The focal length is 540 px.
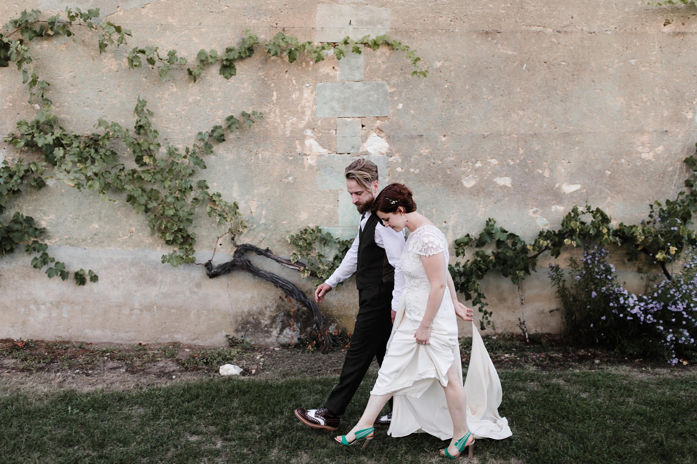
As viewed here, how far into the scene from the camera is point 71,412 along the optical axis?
331cm

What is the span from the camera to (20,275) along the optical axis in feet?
14.9

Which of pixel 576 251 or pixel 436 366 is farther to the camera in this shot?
pixel 576 251

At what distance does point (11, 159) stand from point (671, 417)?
17.2 feet

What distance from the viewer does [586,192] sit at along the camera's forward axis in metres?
4.65

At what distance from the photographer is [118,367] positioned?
163 inches

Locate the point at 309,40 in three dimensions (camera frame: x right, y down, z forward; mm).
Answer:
(-325, -1594, 4469)

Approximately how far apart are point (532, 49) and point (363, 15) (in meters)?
1.45

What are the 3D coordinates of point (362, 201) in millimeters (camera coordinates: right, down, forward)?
(79, -177, 3098)

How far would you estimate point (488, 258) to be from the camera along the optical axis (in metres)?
4.60

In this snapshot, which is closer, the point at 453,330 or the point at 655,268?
the point at 453,330

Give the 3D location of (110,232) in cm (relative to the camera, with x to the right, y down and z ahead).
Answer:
(-202, 1, 455)

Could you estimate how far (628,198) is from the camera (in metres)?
4.66

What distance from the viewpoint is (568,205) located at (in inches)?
183

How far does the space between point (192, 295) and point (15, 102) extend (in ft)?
6.99

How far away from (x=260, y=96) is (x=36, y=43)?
1.85 meters

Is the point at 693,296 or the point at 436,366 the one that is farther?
the point at 693,296

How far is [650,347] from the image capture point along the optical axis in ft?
14.3

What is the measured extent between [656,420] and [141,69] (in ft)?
14.8

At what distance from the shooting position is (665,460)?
2869 mm

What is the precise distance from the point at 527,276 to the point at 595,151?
4.00 feet
